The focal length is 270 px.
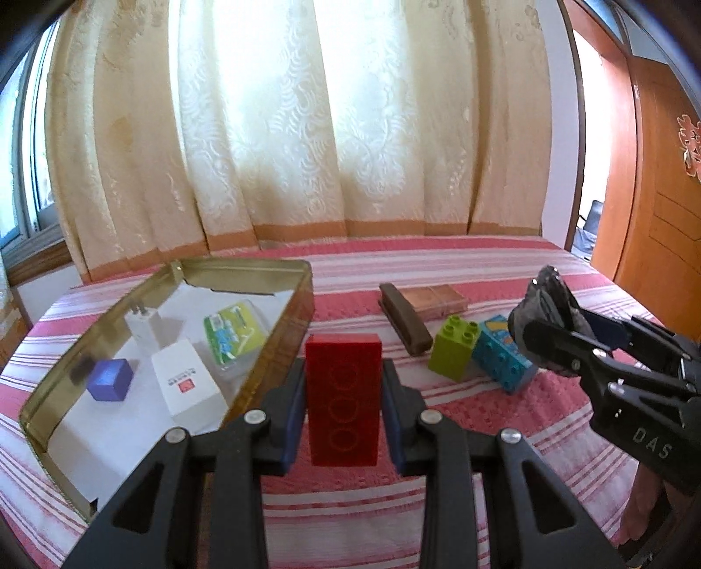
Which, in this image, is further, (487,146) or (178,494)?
(487,146)

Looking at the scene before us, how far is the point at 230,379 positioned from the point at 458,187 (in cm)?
48.9

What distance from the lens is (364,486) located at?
12.9 centimetres

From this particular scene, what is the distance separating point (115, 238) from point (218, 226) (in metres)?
0.219

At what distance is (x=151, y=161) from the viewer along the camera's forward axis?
0.305 meters

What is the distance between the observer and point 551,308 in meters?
0.107

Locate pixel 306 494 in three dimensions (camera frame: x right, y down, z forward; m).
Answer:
(-0.021, 0.114, 0.125)

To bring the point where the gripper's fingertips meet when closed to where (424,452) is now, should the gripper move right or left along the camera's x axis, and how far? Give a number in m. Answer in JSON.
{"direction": "right", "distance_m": 0.025}

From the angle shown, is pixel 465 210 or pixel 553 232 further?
pixel 553 232

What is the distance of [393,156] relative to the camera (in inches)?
15.39

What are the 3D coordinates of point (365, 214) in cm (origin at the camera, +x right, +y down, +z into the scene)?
(4.0, -15.1, 45.7)

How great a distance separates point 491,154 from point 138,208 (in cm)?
65.2

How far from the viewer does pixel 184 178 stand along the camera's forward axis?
0.345 meters

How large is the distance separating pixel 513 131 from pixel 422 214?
28.1 centimetres

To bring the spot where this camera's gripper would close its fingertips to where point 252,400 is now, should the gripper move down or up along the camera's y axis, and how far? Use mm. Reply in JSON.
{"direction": "down", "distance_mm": 24}

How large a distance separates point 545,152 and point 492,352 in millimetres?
553

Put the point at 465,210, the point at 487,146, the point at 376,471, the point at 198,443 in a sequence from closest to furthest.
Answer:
the point at 198,443 → the point at 376,471 → the point at 487,146 → the point at 465,210

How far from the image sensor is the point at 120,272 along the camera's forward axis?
0.392 metres

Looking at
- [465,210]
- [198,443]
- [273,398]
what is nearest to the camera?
[198,443]

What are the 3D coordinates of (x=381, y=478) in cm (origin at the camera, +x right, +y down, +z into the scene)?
(2.3, 10.8, 13.4)

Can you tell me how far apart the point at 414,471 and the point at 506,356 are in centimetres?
15.6

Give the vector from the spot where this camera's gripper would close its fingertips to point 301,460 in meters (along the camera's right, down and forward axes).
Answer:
(-0.026, 0.066, 0.015)

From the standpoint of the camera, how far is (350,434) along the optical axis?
0.346 feet

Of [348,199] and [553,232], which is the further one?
[553,232]

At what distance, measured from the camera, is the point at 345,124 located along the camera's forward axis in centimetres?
36.8

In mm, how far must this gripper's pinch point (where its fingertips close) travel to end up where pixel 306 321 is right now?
126

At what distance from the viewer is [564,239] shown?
0.640 meters
